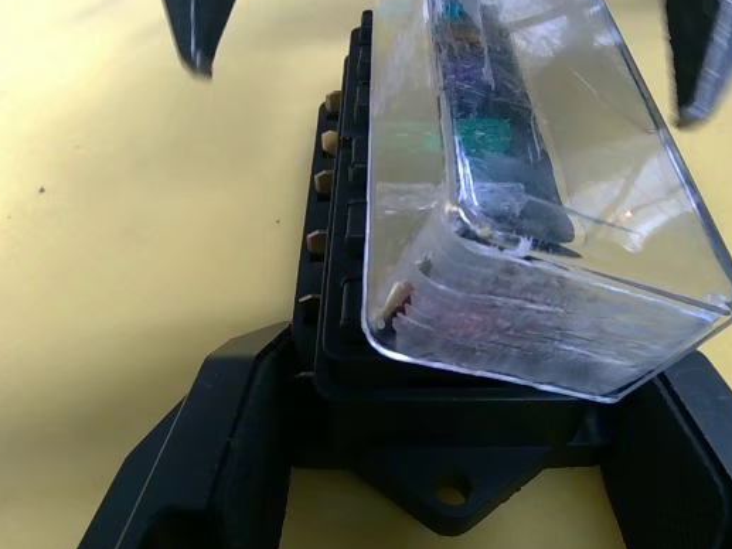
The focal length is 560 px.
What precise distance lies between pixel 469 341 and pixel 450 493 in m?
0.027

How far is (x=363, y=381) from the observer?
0.237 ft

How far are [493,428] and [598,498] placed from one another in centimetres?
2.6

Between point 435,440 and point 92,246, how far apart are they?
0.305ft

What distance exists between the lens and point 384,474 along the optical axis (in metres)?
0.077

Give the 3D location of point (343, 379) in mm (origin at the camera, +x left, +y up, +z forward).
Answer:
(3, -14, 72)

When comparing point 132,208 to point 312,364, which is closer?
point 312,364

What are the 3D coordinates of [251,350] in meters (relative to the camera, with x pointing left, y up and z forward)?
(0.015, -0.010, 0.076)

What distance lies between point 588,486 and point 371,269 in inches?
2.06

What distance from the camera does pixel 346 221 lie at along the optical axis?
0.091 meters

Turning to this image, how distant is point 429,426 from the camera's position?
75mm

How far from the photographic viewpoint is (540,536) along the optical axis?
0.083m

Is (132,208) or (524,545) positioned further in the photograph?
(132,208)

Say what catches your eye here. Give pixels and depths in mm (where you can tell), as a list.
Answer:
- clear cover (541, 210)
- fuse box (343, 280): 80 mm

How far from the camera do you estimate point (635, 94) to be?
0.076 m

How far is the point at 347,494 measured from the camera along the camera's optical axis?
8.7 cm

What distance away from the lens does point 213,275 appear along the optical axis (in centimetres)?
11.9

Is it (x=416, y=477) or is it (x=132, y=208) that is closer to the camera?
(x=416, y=477)
